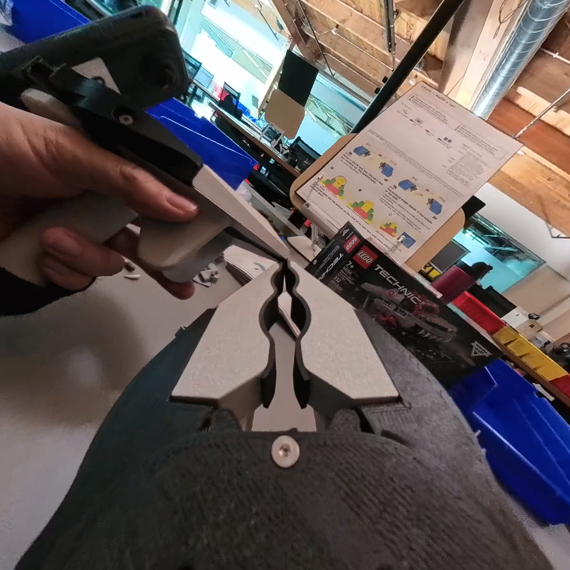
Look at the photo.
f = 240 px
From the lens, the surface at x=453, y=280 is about 55.5 centimetres away.
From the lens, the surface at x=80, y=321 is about 17.6 centimetres away.
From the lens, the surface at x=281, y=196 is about 244.7 centimetres away.
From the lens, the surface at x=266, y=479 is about 4.6 centimetres away.
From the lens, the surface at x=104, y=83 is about 15.0 centimetres away.
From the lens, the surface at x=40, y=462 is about 11.7 centimetres away.
